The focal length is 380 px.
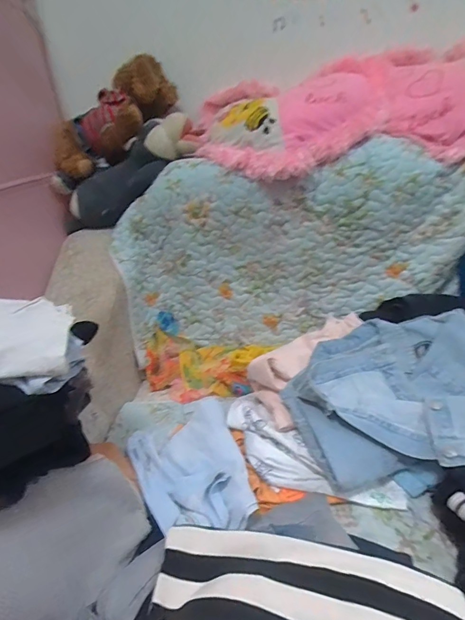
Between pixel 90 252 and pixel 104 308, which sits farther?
pixel 90 252

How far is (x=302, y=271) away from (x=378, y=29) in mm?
560

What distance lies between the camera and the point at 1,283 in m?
0.92

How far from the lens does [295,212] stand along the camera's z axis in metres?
0.83

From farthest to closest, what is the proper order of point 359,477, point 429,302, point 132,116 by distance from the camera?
1. point 132,116
2. point 429,302
3. point 359,477

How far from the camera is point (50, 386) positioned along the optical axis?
0.47 metres

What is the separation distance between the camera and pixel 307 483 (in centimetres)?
61.8

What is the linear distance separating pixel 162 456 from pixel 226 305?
0.40m

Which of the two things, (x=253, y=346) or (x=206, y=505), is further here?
(x=253, y=346)

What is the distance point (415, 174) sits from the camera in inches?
29.93

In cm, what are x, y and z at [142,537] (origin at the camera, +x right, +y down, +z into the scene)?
(-13.6, 34.2, 56.7)

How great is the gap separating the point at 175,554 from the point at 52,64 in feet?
3.87

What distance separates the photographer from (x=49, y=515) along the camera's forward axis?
48.3cm

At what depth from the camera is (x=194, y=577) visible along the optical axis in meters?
0.50

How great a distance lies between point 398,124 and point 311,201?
23.9 centimetres

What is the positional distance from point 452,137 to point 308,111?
291 mm

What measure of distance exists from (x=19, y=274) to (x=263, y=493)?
2.460 ft

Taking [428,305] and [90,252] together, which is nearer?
[428,305]

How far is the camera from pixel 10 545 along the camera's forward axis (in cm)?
44.3

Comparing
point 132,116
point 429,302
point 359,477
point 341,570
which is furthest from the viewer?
point 132,116

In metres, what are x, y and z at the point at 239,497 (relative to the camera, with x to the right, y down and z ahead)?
(0.011, 0.289, 0.579)

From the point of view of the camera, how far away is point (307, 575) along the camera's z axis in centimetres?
46.7

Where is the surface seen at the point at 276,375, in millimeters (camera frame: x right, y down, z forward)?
(87, 130, 745)
